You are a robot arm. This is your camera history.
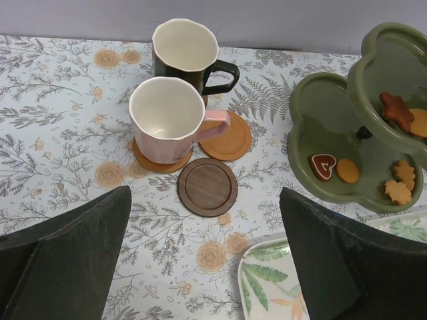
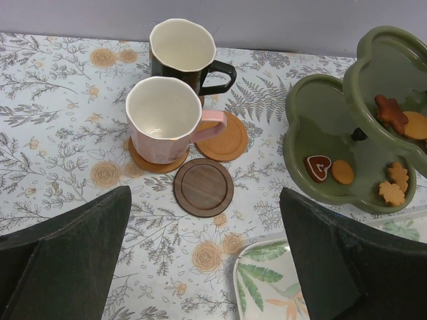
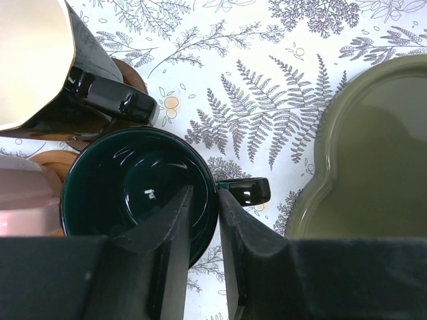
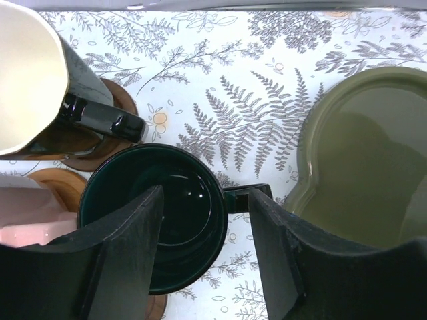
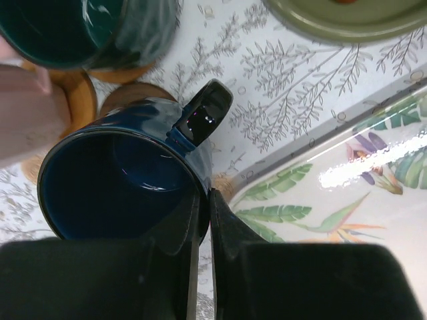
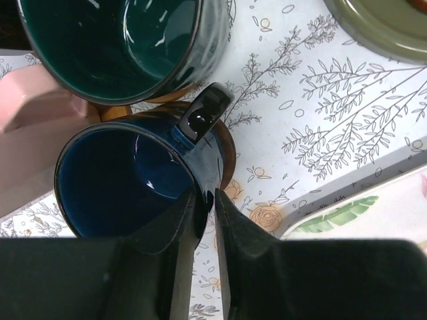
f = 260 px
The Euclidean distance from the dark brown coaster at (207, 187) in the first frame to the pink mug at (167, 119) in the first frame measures 11.4 centimetres.
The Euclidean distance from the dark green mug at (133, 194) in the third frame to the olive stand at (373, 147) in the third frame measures 20.3 centimetres.
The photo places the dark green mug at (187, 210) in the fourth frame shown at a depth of 18.3 centimetres.
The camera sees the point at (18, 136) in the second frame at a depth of 36.0 centimetres.
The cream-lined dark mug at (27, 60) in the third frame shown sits 13.4 centimetres from the camera.
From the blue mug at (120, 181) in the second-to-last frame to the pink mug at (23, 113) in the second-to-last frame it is 8.4 centimetres.
